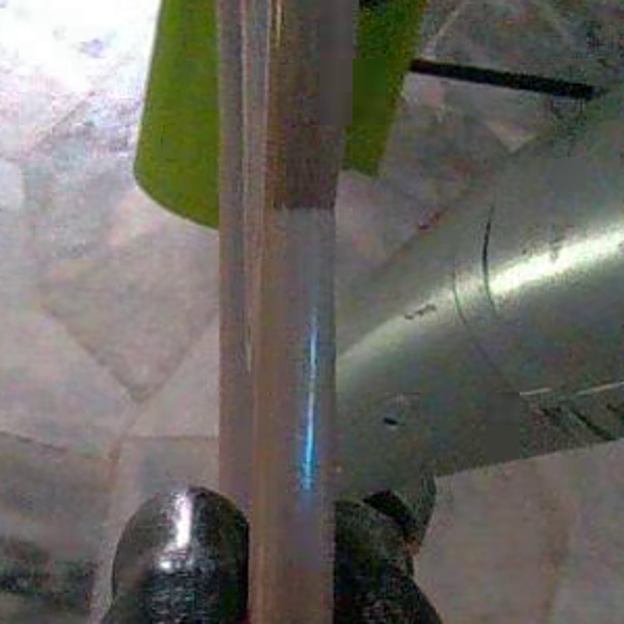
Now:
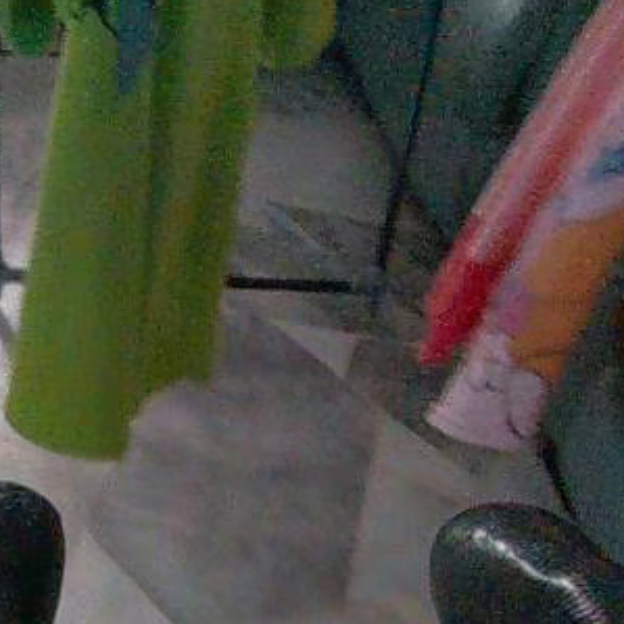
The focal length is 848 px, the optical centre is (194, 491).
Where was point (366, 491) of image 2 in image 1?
hidden
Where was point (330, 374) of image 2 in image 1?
hidden
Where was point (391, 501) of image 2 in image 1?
hidden
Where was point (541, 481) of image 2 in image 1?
out of view
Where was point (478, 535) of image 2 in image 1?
on the gripper
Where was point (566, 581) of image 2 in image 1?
on the gripper
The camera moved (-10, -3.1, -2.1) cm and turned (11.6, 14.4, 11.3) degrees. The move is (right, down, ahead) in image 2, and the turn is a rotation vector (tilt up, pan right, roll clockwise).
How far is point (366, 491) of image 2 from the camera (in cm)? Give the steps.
In image 1: hidden, so can't triangulate
Depth ≈ 103.7 cm
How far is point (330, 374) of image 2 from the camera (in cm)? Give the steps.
In image 1: hidden, so can't triangulate
Depth ≈ 116.1 cm
